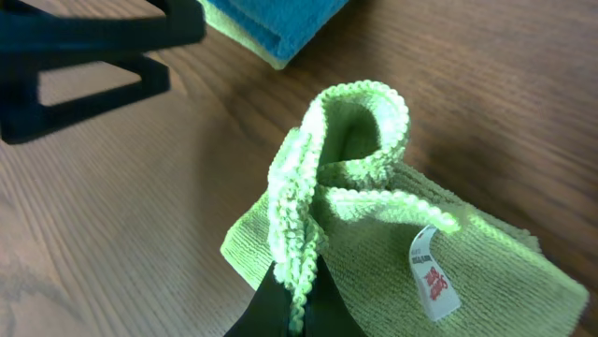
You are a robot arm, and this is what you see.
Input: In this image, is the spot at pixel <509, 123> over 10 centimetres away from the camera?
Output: Yes
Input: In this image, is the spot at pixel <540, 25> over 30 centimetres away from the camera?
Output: No
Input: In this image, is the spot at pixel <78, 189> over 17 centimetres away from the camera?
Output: Yes
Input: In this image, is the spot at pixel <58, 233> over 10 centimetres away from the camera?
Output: Yes
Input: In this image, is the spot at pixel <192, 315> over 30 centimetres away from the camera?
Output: No
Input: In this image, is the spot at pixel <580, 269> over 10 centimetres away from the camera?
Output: Yes
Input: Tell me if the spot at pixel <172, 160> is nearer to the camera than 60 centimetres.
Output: Yes
